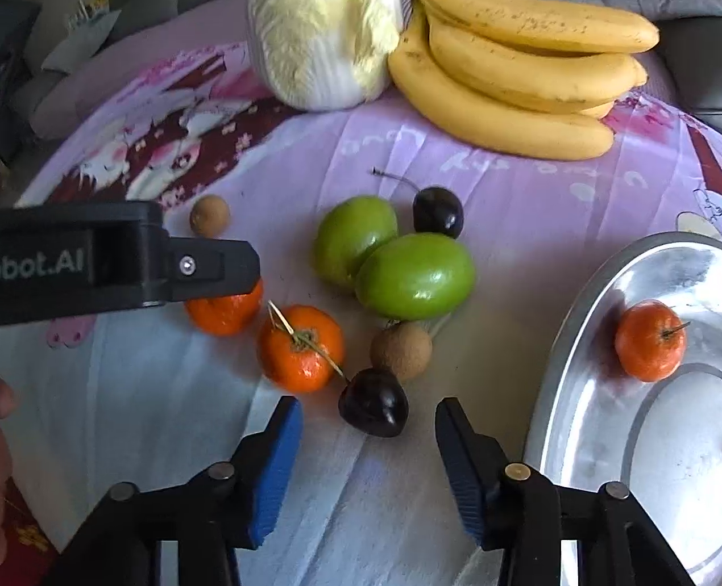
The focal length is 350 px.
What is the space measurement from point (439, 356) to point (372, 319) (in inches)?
1.37

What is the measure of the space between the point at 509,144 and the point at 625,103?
7.34 inches

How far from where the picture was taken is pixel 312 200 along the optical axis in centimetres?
20.1

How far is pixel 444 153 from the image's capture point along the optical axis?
20.8 centimetres

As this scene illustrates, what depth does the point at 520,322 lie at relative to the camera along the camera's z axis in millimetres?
147

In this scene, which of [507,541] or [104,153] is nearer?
[507,541]

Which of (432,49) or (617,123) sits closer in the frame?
(432,49)

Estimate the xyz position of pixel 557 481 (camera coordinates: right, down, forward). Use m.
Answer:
(0.078, 0.074, 0.107)

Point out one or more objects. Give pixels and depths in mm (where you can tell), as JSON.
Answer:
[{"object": "dark cherry", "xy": [373, 402], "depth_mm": 124}, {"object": "steel plate", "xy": [586, 424], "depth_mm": 120}, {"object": "longan", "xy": [402, 350], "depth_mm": 135}, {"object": "tangerine", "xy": [649, 340], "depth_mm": 109}, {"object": "napa cabbage", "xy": [321, 9]}]

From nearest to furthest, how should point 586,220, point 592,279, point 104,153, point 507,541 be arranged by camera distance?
point 507,541
point 592,279
point 586,220
point 104,153

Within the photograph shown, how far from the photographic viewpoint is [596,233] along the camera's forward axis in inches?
6.31

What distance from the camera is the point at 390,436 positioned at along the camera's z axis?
126 mm

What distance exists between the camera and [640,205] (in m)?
0.165

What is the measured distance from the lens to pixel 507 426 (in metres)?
0.126

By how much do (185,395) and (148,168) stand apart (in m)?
0.228

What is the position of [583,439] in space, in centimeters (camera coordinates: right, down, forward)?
(9.5, 6.1, 11.7)

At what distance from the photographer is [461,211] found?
0.532 ft

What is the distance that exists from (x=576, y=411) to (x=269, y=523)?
126 millimetres
